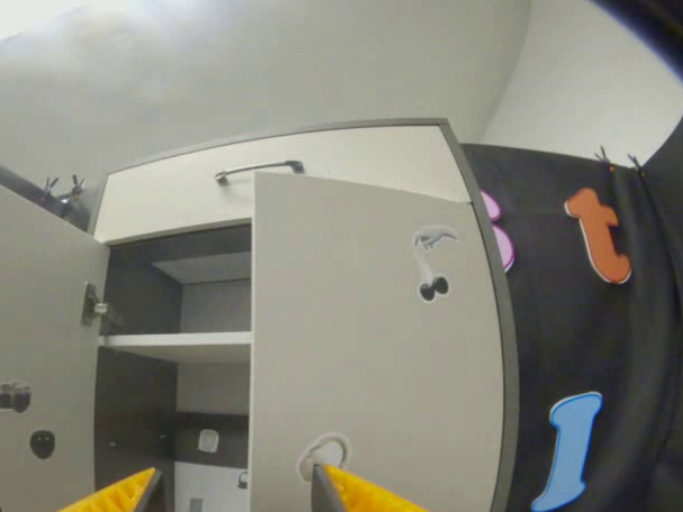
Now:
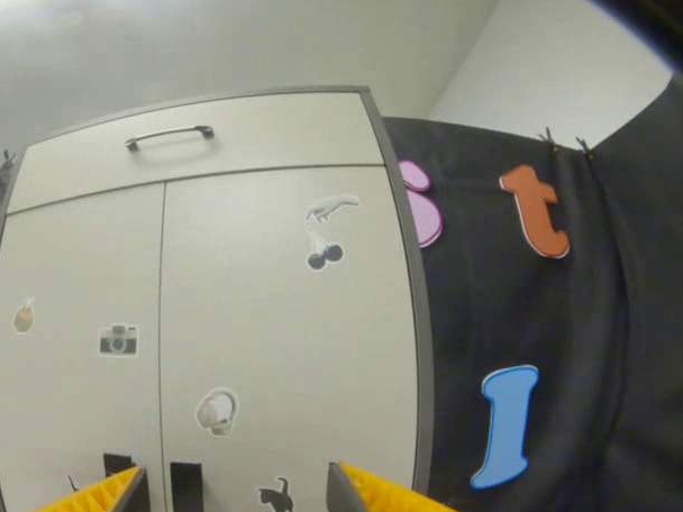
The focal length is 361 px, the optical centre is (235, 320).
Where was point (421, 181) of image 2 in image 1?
[494, 210]
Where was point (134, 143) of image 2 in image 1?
[223, 176]
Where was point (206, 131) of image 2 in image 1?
[296, 166]
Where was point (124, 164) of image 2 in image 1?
[214, 197]
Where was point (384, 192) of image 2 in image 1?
[471, 224]
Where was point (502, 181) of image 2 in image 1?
[567, 206]
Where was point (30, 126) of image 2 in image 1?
[103, 152]
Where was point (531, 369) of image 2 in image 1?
[596, 396]
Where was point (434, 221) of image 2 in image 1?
[507, 251]
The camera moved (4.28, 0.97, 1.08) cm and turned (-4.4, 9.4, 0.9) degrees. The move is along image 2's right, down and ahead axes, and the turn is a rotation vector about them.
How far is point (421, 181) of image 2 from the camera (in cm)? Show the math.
In image 1: (494, 210)
Lens distortion: too large to triangulate
Depth by eye ≈ 64.9 cm
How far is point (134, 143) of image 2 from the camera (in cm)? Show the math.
In image 1: (223, 176)
Lens distortion: too large to triangulate
Depth by eye ≈ 40.8 cm
